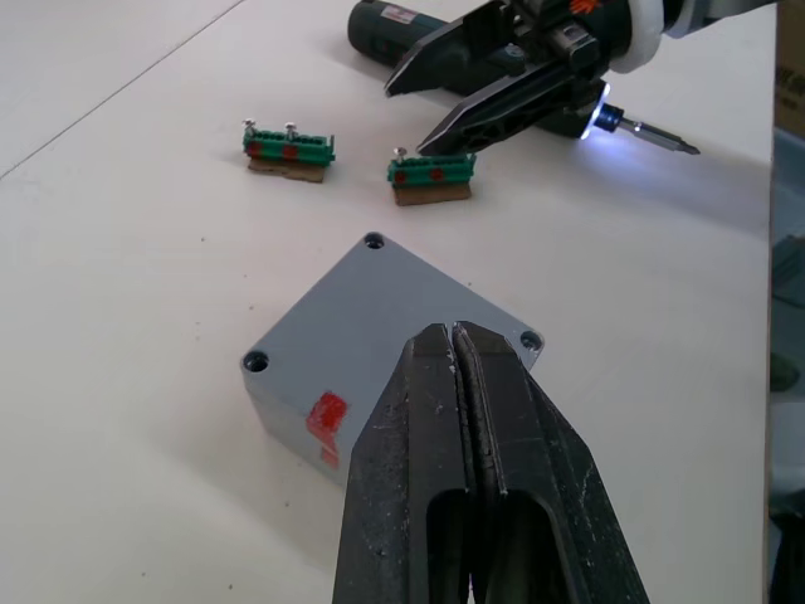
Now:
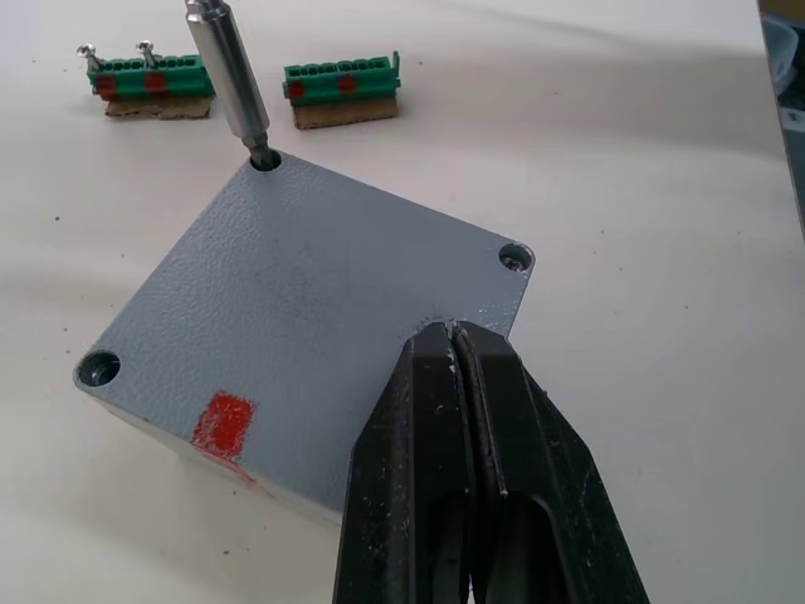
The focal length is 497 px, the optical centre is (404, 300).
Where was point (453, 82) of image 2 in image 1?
[519, 184]
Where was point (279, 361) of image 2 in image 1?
[368, 378]
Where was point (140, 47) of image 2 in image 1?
[287, 127]
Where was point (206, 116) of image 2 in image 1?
[320, 181]
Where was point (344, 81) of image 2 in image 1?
[435, 172]
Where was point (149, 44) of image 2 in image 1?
[293, 126]
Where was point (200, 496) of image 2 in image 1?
[278, 468]
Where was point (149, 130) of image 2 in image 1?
[277, 185]
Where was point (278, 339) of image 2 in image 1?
[369, 363]
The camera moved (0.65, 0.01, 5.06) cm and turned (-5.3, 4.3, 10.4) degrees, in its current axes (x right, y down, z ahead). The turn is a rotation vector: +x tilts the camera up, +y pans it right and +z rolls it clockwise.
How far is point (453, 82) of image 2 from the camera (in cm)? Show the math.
In image 1: (519, 184)
Lens distortion: small
Without the rotation = (519, 184) rotated by (5.3, -4.3, -10.4) degrees = (456, 120)
Parallax in y = 120 - 82 = 38 px
Pixels from centre = 120 - 300 = -180 px
Depth = (focal length * move down - pixels from centre * move ahead) / parallax = (497 * 0.01 - (-180) * 5.06) / 38 = (4.97 - (-910.8)) / 38 = 915.77 / 38 = 24.1 cm
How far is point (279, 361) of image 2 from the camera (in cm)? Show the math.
In image 1: (368, 378)
Lens distortion: small
Without the rotation = (368, 378) rotated by (5.3, -4.3, -10.4) degrees = (342, 341)
Parallax in x = 342 - 279 = 63 px
Pixels from centre = 342 - 404 = -62 px
Depth = (focal length * move right - pixels from centre * move ahead) / parallax = (497 * 0.65 - (-62) * 5.06) / 63 = (323.05 - (-313.72)) / 63 = 636.77 / 63 = 10.1 cm
